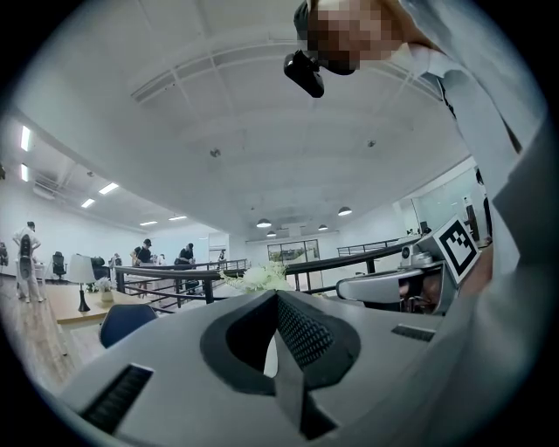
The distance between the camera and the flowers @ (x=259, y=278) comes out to 0.31 meters.
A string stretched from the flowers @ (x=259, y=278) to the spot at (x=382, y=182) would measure 5.34 meters.
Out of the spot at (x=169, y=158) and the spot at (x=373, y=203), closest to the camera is the spot at (x=169, y=158).
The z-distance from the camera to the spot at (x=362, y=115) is 2.12 meters.
